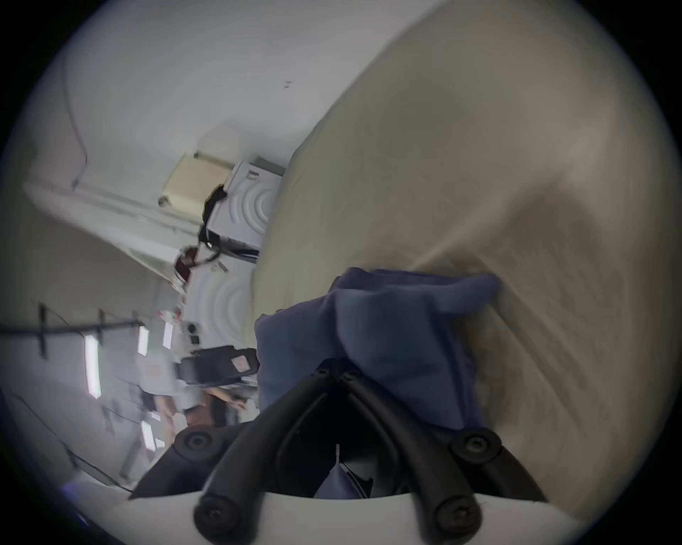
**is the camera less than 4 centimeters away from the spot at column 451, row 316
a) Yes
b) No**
b

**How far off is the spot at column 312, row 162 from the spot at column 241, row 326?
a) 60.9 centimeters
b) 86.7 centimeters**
b

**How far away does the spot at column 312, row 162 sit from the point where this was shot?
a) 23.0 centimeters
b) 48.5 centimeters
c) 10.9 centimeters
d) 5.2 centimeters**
b

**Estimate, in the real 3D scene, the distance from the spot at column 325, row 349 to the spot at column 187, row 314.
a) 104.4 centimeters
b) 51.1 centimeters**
a

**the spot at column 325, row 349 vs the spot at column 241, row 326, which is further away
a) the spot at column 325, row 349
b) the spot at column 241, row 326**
b

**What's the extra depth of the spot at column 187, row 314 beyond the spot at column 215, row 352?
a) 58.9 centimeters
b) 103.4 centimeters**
a

